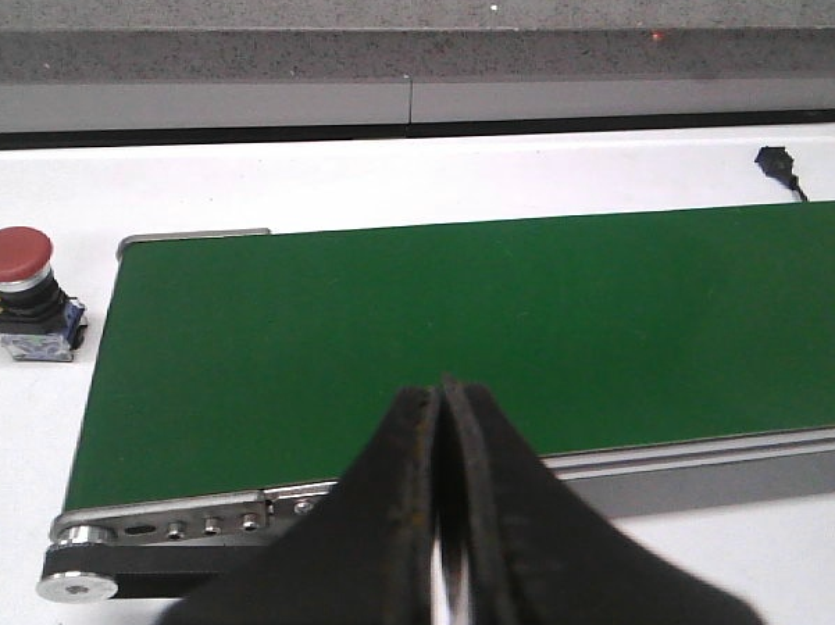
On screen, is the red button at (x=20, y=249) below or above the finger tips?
Above.
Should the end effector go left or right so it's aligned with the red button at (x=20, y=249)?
Left.
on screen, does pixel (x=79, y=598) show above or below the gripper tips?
Below.
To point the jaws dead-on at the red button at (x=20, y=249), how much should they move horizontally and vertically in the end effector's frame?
Left 21cm, down 4cm.
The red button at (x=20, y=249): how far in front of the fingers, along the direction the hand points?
About 24cm.
